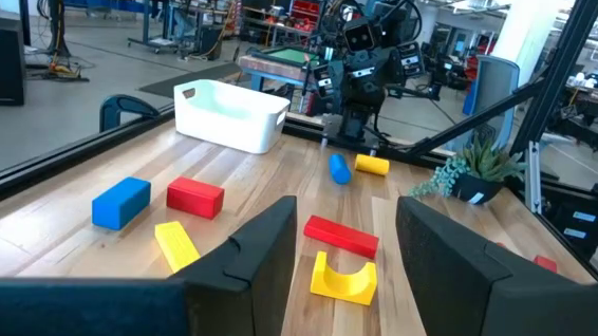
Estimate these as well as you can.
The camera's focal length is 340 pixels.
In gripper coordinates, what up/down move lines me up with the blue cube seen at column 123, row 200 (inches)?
4.5 in down

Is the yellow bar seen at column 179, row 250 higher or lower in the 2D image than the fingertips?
Lower

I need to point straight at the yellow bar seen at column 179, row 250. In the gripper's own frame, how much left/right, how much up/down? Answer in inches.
5.9 in to the left and 5.8 in down

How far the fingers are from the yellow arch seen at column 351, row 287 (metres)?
0.261 m

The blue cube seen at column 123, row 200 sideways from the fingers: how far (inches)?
8.7 in to the left

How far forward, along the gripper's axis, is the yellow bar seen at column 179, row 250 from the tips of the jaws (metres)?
0.183 m

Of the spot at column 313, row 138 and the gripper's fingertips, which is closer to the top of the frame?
The spot at column 313, row 138

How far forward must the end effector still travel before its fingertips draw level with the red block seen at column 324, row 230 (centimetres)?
26.6 cm

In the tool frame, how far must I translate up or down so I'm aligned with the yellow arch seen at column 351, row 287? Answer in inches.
7.4 in down

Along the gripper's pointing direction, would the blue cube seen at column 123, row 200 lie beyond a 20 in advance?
No

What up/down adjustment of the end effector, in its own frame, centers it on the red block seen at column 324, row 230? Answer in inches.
6.9 in down

